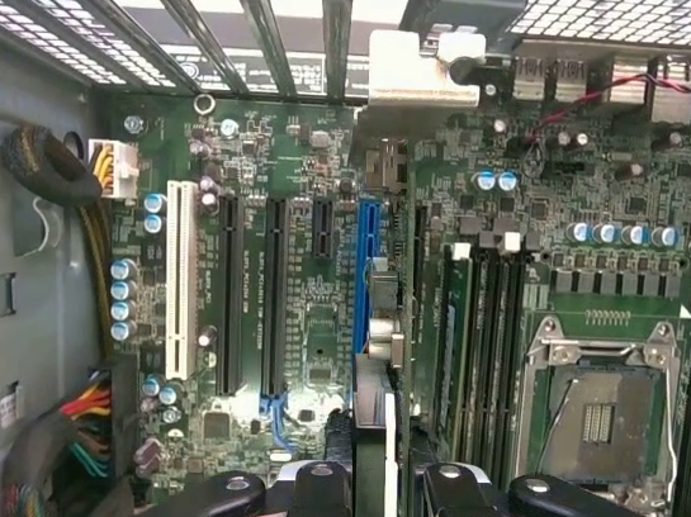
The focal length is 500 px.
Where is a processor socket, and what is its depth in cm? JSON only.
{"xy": [599, 407], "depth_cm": 24.0}
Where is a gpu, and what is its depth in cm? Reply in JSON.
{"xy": [377, 407], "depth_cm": 13.5}
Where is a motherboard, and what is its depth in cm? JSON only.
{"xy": [302, 159], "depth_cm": 22.3}
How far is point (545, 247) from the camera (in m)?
0.231
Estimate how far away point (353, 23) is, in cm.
13.6
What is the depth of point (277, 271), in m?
0.223
